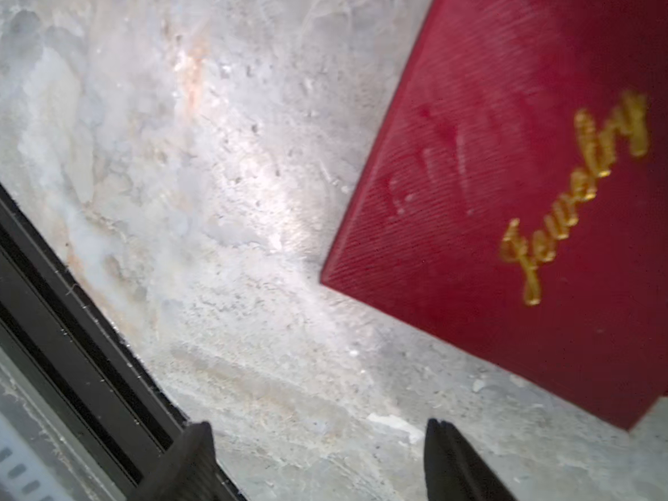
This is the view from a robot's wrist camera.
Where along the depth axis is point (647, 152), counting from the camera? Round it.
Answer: 8 cm
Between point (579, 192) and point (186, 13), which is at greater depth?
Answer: Point (186, 13)
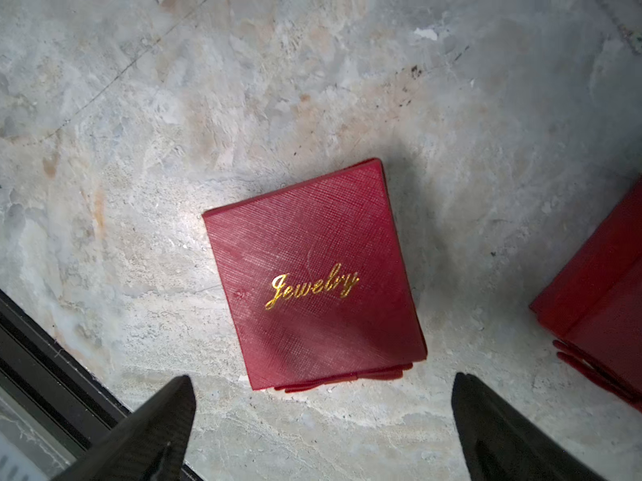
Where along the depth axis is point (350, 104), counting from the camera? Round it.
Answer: 14 cm
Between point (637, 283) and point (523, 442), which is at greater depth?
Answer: Point (637, 283)
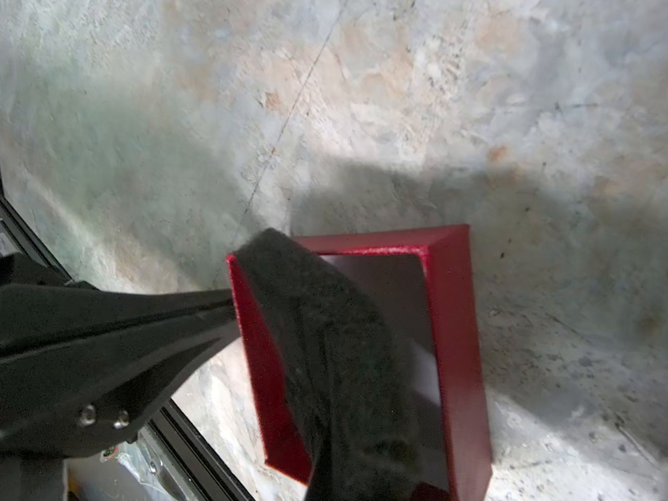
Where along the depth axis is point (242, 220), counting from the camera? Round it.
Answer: 16 cm
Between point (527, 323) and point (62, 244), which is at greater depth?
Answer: Point (62, 244)
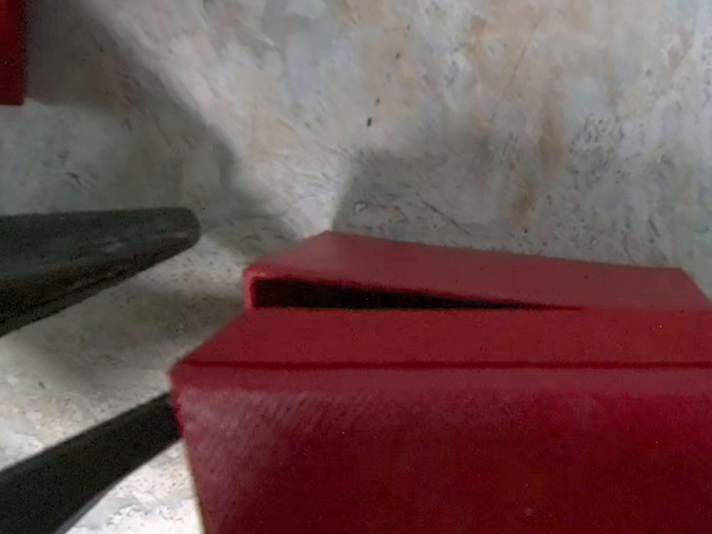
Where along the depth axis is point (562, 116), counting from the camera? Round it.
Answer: 10 cm
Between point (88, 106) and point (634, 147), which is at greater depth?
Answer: Point (88, 106)
